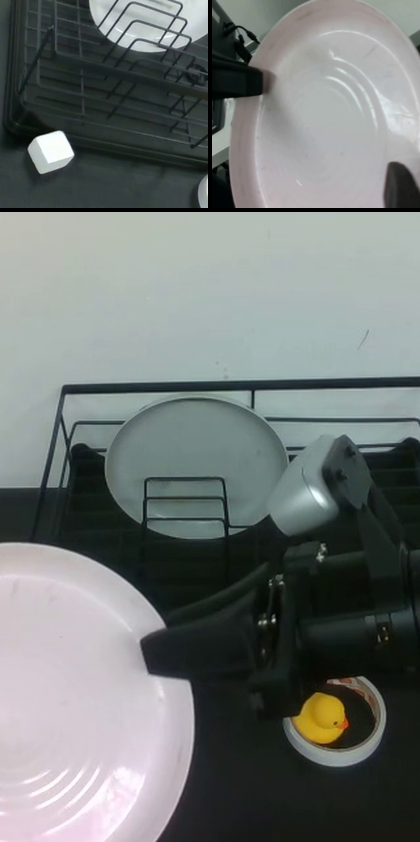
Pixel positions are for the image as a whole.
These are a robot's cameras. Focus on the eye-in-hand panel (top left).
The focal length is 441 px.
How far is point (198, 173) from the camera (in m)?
0.57
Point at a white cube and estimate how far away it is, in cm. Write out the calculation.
Pixel: (50, 152)
Endpoints: (31, 160), (69, 143)
Size in the image = √((69 - 31)² + (160 - 143)²) = 42 px
Real size ≈ 4.5 cm
Depth = focal length · real size / size in the image = 441 · 4.5 / 42 = 47.2 cm
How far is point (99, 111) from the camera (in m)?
0.54
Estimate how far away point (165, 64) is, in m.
0.64
